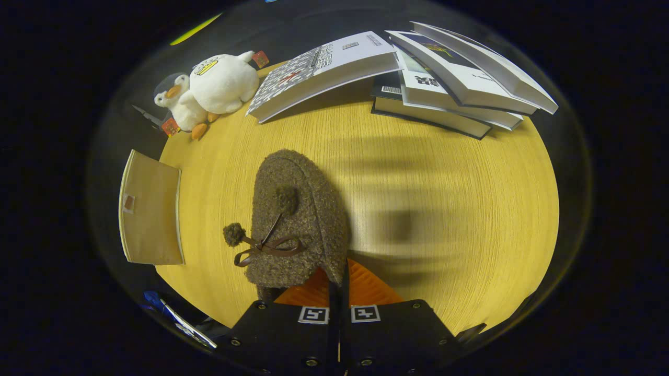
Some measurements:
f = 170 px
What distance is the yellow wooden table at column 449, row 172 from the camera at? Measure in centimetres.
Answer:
16.1 centimetres.
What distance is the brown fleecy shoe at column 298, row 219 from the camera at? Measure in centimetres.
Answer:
12.7 centimetres.
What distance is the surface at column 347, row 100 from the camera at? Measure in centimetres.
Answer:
21.7 centimetres.
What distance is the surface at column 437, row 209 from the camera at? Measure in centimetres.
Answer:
15.6 centimetres.
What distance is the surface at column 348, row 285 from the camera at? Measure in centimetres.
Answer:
9.6 centimetres.
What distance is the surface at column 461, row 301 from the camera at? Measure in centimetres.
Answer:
11.8 centimetres.
